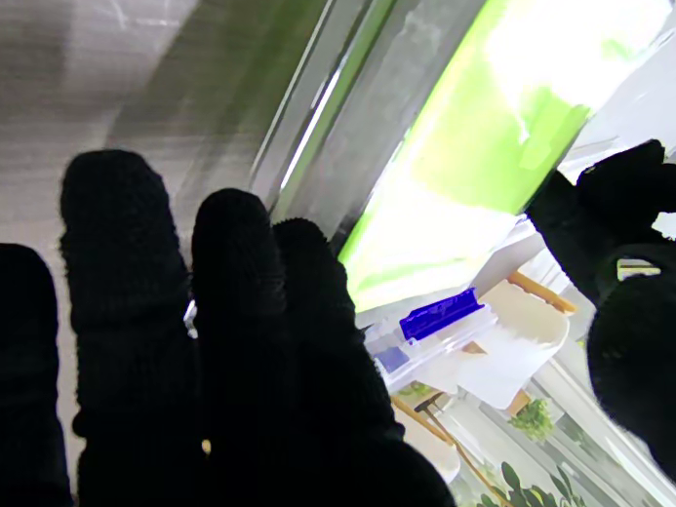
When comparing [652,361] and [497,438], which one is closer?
[652,361]

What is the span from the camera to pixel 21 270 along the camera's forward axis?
0.295ft

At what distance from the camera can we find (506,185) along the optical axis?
212 mm

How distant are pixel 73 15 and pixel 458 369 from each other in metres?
0.998

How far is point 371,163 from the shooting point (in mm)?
137

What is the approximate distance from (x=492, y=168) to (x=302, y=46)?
0.077m

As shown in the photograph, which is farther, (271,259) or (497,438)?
(497,438)

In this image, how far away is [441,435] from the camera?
0.861 meters

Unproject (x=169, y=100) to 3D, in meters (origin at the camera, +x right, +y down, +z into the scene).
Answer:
(-0.045, -0.041, 0.137)

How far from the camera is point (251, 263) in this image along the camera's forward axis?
0.341 feet

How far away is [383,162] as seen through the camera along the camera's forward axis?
138 mm

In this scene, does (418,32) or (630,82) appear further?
(630,82)

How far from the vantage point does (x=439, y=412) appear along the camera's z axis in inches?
35.60

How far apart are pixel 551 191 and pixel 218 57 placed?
15.7cm

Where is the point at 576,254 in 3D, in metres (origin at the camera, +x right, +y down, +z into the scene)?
(0.091, 0.001, 0.231)

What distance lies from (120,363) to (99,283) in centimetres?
1.6

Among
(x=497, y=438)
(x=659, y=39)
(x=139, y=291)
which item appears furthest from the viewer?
(x=497, y=438)

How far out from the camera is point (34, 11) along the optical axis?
0.306ft

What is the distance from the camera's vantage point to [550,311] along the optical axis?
1.128 m

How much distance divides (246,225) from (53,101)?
55 millimetres

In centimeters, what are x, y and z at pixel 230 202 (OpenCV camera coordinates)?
(-2.2, -1.0, 10.6)

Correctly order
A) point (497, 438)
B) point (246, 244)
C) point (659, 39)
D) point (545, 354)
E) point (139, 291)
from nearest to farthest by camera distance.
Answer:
1. point (139, 291)
2. point (246, 244)
3. point (659, 39)
4. point (497, 438)
5. point (545, 354)
